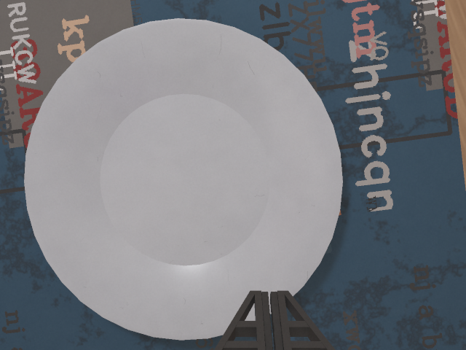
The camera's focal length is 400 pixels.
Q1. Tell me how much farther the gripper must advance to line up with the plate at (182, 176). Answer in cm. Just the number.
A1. 11.7

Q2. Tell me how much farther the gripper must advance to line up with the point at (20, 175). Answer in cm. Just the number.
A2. 12.5

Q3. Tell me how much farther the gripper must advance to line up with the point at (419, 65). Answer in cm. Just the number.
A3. 14.7

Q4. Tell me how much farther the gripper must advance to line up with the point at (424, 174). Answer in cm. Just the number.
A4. 11.5

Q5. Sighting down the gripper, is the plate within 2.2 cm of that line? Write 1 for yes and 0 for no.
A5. 0

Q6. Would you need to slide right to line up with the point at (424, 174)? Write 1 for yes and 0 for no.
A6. 1

